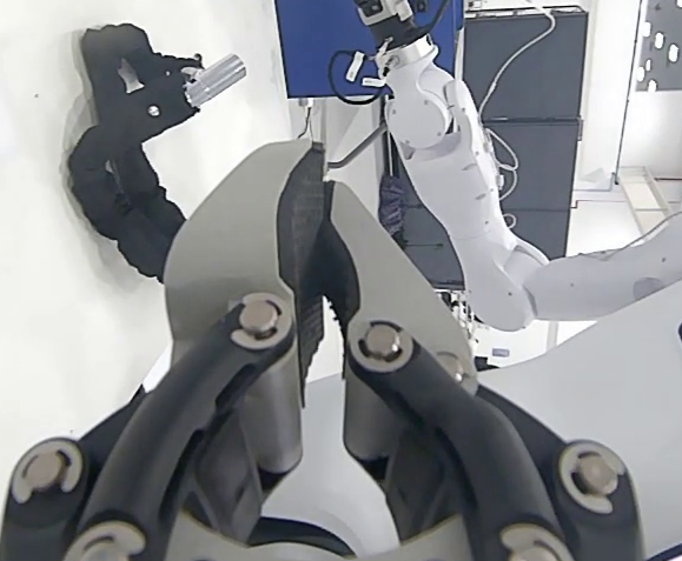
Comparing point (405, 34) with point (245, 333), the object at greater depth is point (405, 34).
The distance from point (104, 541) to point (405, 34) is 674 mm.
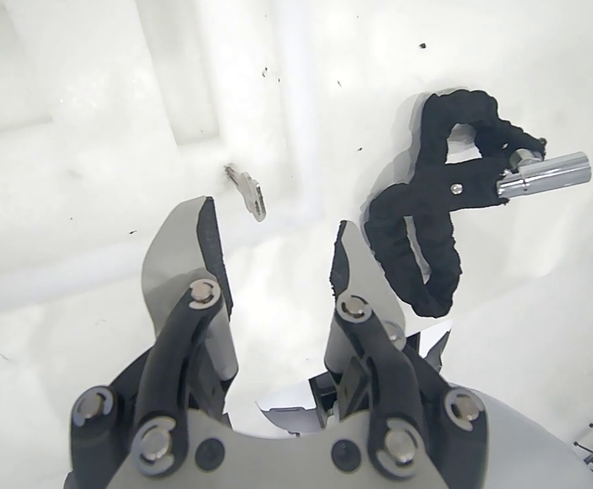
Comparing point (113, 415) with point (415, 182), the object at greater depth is point (415, 182).
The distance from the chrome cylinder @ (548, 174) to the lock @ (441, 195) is 59 mm.
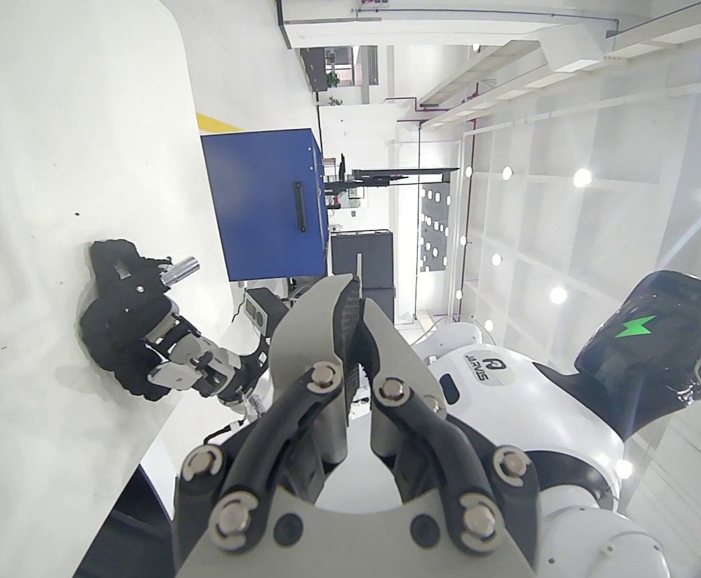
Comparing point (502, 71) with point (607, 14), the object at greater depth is point (502, 71).
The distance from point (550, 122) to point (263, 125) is 4461 mm.
